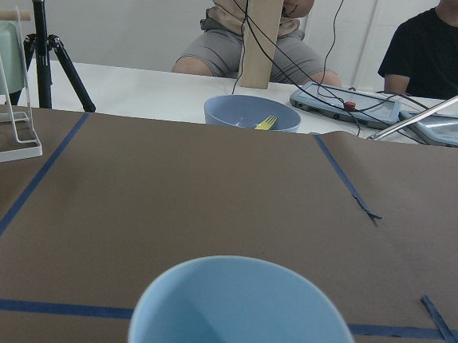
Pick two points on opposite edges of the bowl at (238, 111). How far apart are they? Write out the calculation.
Real size ≈ 19.6 cm
Opposite edges: (204, 108), (299, 116)
Size in pixels = √((299 − 204)² + (116 − 108)²) = 95 px
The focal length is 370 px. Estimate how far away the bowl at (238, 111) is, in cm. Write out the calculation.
Depth = focal length × real size ÷ size in pixels = 370 × 19.6 ÷ 95 = 76.3 cm
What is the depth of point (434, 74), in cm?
147.1
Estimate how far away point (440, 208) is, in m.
0.481
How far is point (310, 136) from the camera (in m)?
0.650
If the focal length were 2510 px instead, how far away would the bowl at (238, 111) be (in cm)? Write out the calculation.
Depth = focal length × real size ÷ size in pixels = 2510 × 19.6 ÷ 95 = 517.9 cm
